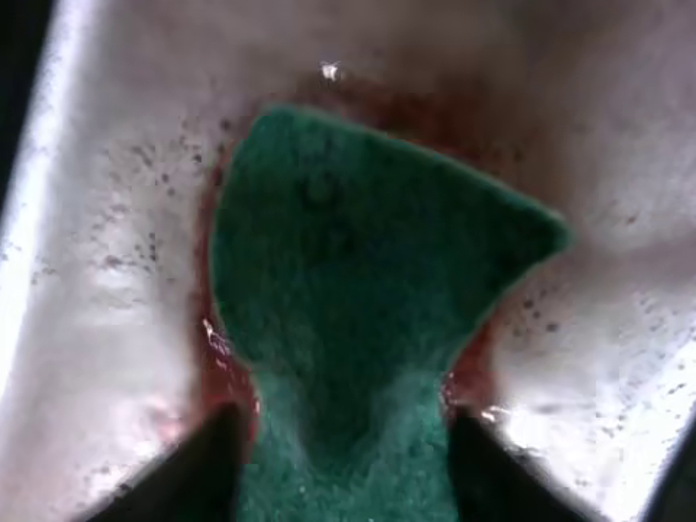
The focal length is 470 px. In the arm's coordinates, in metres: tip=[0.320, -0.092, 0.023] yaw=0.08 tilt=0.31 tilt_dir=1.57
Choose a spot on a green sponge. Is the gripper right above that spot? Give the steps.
Green sponge: at (357, 290)
Going straight down, the gripper lands at: (340, 428)
Gap right in the picture ≈ 0.002 m
Gap up in the picture ≈ 0.029 m
Picture right, in the arm's axes = (cos(yaw), sin(yaw)) = (cos(0.08), sin(0.08)) = (0.997, 0.080)
Picture up, in the arm's axes = (-sin(yaw), cos(yaw)) = (-0.080, 0.997)
Move = gap right × picture right + gap up × picture up = 0.002 × (0.997, 0.080) + 0.029 × (-0.080, 0.997) = (0.000, 0.029) m
New position = tip + move = (0.320, -0.092) + (0.000, 0.029) = (0.320, -0.063) m
Distance to move = √(0.000² + 0.029²) = 0.029 m
Lined up (within 0.02 m)? 0.029 ≥ 0.02, so no
